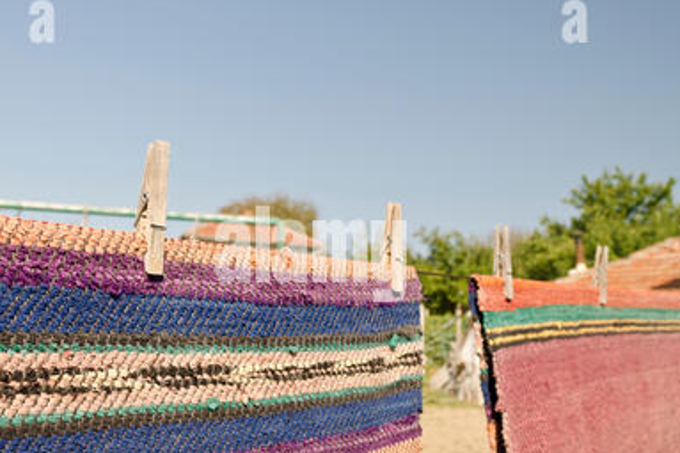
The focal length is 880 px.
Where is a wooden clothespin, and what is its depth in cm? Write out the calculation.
Position in the image: (153, 206)
Edges: (151, 274), (157, 141)
Size in pixels = sqrt((157 - 151)^2 + (274 - 141)^2) = 133 px
Physical size: about 7.4 cm
Distance from the camera = focal length * physical size / size in pixels = 880 * 7.4 / 133 = 49.0 cm
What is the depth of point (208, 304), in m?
0.500
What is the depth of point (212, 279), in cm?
50.5
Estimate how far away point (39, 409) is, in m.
0.466
